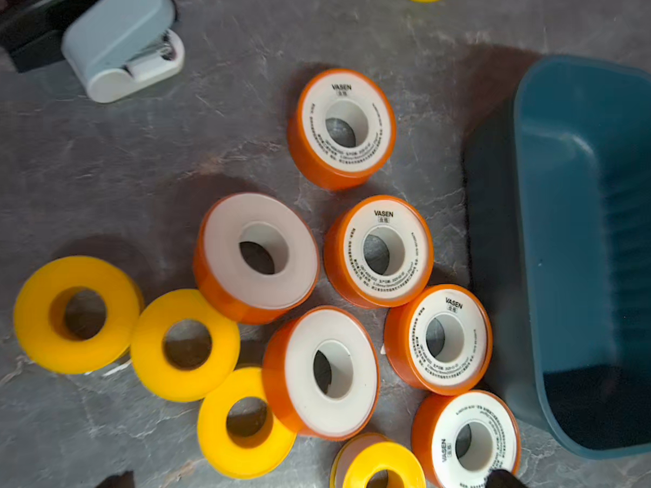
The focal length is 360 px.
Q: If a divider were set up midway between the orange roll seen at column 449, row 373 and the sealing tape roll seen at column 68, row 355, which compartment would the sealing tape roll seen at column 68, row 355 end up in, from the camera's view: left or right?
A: left
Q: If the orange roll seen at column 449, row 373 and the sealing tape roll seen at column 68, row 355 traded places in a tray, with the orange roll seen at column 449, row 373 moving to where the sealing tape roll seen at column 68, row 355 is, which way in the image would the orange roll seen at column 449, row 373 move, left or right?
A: left
